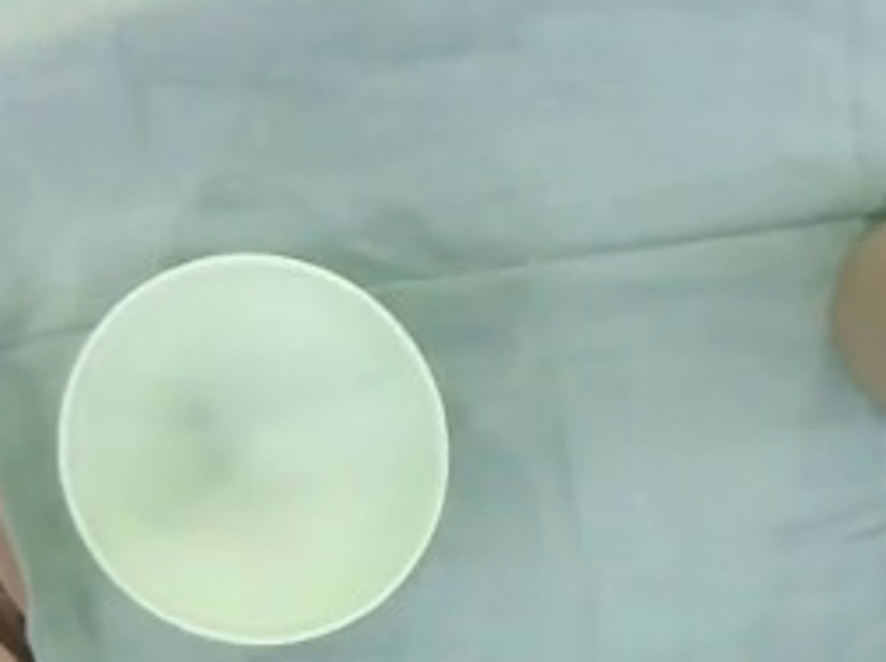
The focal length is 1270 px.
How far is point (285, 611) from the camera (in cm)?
39.1
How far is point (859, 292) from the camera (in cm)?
38.2
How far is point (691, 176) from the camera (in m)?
0.397
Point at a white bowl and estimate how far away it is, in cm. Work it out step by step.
Location: (253, 450)
Opposite edges: (61, 450), (446, 450)
Size in pixels = 446 - 61 = 385 px
True size ≈ 12.0 cm
Distance from the camera = focal length * true size / size in pixels = 1270 * 12.0 / 385 = 39.6 cm
